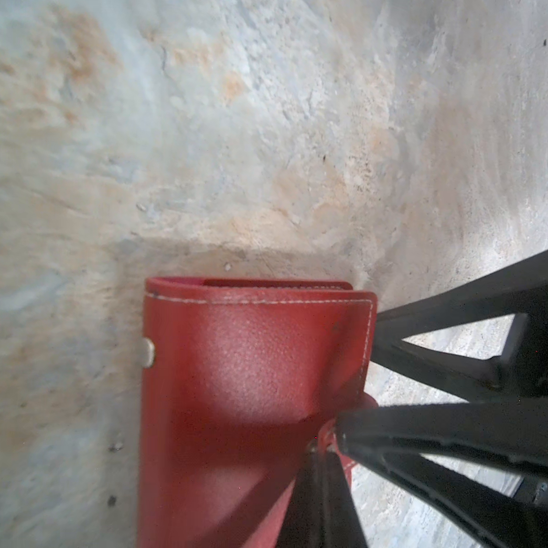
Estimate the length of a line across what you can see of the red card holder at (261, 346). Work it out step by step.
Real size ≈ 6.0 cm
Edge pixels: (141, 412), (332, 417)
Apparent size = √((332 - 141)² + (417 - 412)²) = 191 px
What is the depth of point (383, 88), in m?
0.12
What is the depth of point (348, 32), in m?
0.11
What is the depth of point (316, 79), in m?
0.10
